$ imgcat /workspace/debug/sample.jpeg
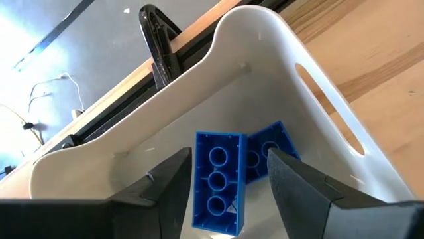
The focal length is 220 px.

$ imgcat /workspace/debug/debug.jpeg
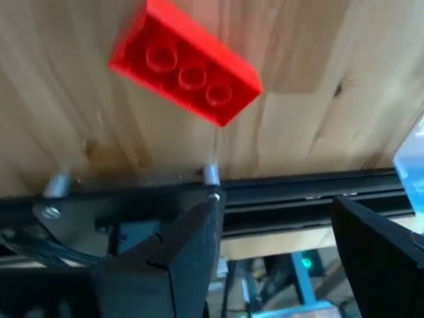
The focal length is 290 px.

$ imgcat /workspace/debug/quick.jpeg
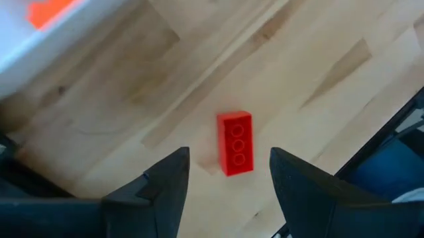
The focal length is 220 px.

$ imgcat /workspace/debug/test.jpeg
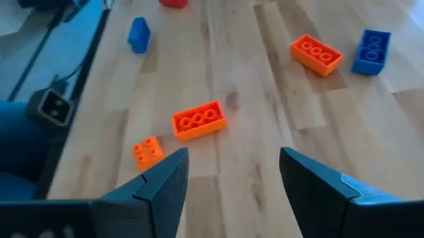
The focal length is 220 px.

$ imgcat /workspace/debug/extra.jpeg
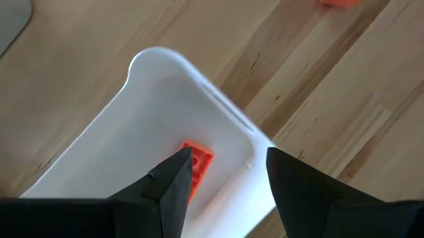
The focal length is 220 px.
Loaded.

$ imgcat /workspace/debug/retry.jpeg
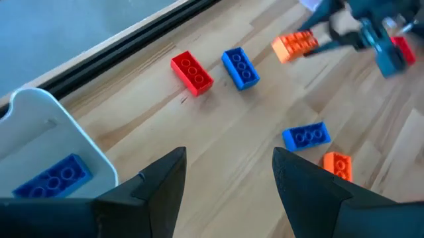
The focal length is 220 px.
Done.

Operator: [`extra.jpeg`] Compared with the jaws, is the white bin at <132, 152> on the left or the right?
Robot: It's left for the white bin at <132, 152>.
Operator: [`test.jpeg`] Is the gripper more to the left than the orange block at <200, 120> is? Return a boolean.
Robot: false
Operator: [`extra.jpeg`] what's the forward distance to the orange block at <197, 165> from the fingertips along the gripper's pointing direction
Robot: Still 8.4 cm.
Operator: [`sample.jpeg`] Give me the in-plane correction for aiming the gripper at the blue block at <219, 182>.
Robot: 0.7 cm to the left and 3.2 cm down in the gripper's own frame.
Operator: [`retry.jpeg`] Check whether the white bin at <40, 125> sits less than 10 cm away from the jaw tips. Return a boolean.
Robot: false
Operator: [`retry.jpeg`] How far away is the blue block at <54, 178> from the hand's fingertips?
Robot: Close to 22.4 cm.
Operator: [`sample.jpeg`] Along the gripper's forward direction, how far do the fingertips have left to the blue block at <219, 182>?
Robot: I'd say 2.4 cm.
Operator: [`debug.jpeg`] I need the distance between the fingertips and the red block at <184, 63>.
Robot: Around 7.3 cm to the red block at <184, 63>.
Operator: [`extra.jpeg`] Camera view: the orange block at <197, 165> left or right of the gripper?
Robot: Looks like left.
